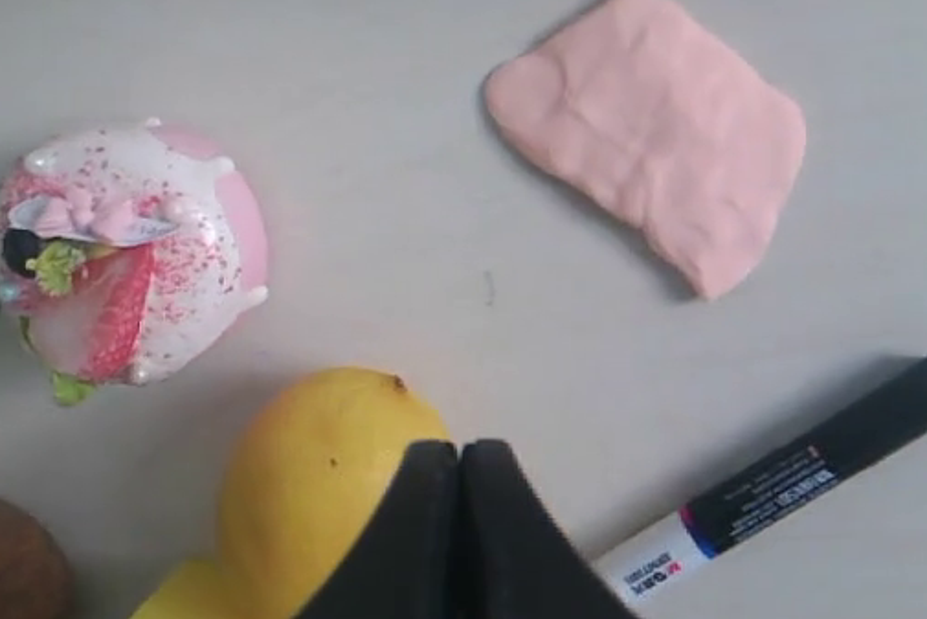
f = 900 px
longest dimension the clay at pixel (634, 107)
A. 7.3 centimetres
B. 3.4 centimetres
C. 16.1 centimetres
=> A
Tell me if the clay at pixel (634, 107) is wider than 2 centimetres.
A. Yes
B. No
=> A
